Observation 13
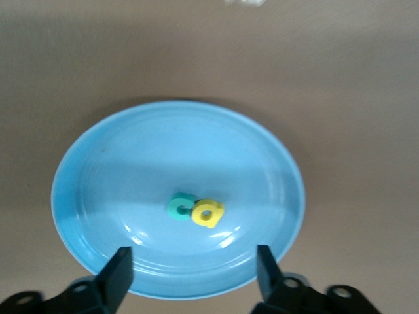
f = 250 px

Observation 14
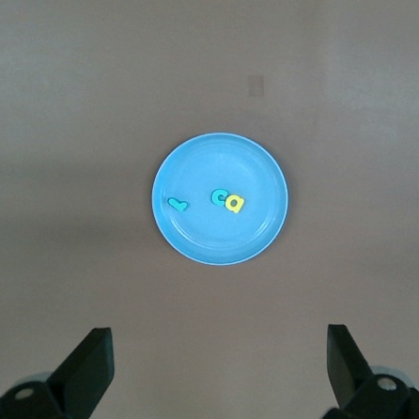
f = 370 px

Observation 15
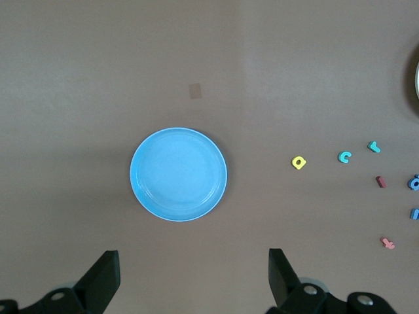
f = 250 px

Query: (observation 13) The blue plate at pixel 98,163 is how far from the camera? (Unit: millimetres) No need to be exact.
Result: Somewhere near 193 mm.
